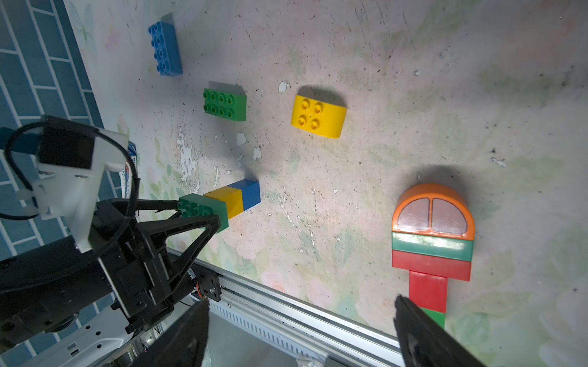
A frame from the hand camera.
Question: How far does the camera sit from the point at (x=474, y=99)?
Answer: 170 mm

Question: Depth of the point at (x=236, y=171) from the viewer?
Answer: 339 mm

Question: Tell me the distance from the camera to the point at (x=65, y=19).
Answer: 508 mm

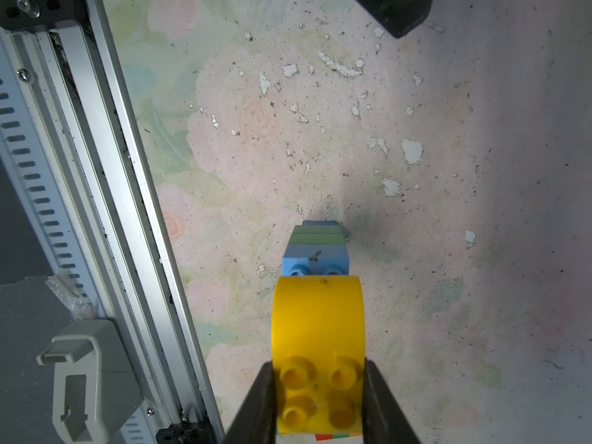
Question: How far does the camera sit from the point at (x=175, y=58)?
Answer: 226 mm

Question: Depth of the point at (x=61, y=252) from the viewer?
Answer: 279 mm

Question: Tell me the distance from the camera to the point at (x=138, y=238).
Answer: 269 mm

